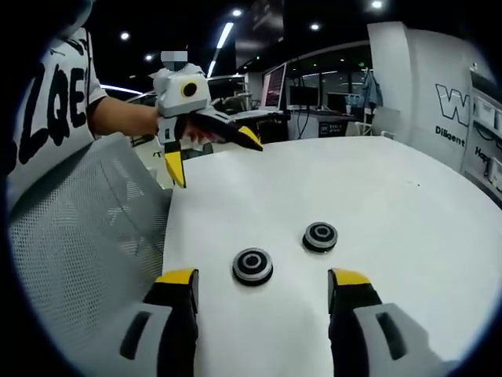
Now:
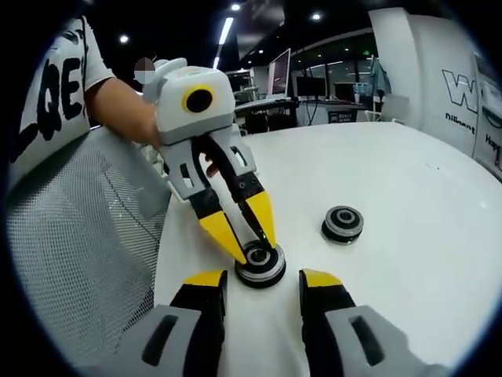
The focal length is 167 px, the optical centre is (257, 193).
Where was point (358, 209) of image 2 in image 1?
[334, 224]
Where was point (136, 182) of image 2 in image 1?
[137, 191]
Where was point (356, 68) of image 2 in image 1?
[350, 79]
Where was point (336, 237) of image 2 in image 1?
[314, 248]
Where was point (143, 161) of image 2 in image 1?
[143, 170]
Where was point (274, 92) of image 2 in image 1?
[267, 104]
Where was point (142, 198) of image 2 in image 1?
[143, 207]
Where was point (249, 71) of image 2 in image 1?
[243, 77]
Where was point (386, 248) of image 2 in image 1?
[358, 258]
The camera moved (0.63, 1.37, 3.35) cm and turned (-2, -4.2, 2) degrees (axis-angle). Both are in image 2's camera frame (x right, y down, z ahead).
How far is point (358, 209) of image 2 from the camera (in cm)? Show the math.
Same point in image 1: (334, 224)
Lens distortion: too large to triangulate
Depth: about 18.5 cm
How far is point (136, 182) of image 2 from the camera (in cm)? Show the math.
Same point in image 1: (137, 191)
Lens distortion: too large to triangulate
Depth: about 22.4 cm
